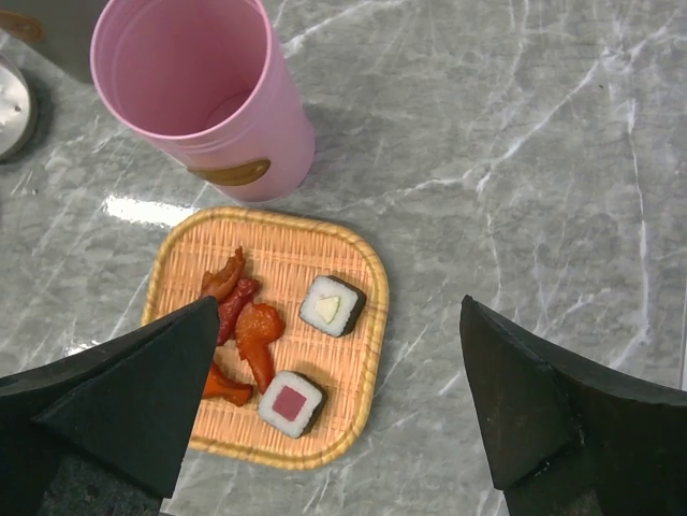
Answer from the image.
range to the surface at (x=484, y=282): 0.361 meters
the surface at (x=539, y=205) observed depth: 0.365 meters
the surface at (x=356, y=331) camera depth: 0.345 meters
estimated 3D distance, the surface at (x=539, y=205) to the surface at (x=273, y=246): 0.233 meters
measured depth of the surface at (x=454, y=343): 0.357 meters
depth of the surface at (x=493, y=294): 0.359 meters
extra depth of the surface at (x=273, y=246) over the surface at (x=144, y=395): 0.261 meters
